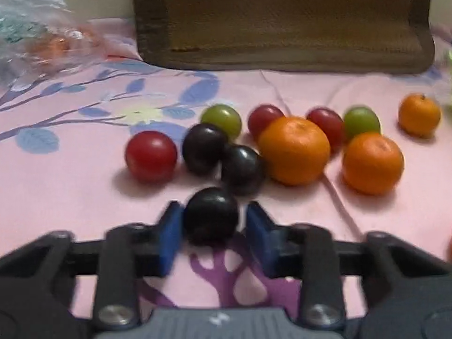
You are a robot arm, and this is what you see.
Estimate the red tomato at (151, 154)'s real width, not how big it looks in the image.
2.9 cm

Distance of the dark round fruit at (211, 212) from the lens?
14.4 cm

Need depth of the red tomato at (151, 154) from the camera.
18.3 cm

Please tell me the depth of the orange at (294, 148) as seen from the camera.
18.3 cm

